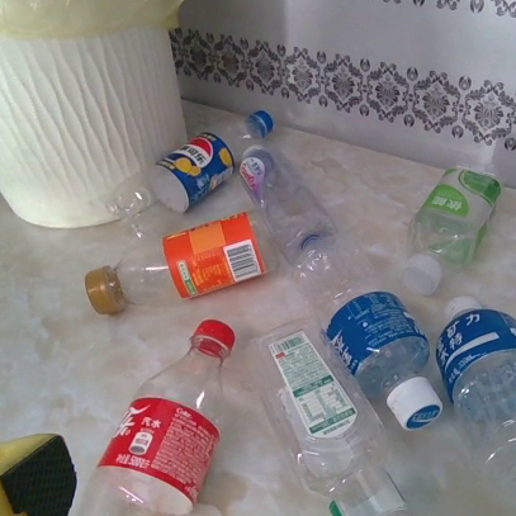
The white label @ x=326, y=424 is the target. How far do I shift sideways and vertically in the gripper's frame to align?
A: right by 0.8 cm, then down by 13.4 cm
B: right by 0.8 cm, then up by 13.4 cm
A

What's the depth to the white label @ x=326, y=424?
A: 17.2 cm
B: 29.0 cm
B

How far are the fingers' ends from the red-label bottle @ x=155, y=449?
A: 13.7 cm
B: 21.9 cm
B

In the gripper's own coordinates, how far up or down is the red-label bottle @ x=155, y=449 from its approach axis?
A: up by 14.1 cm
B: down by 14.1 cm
B

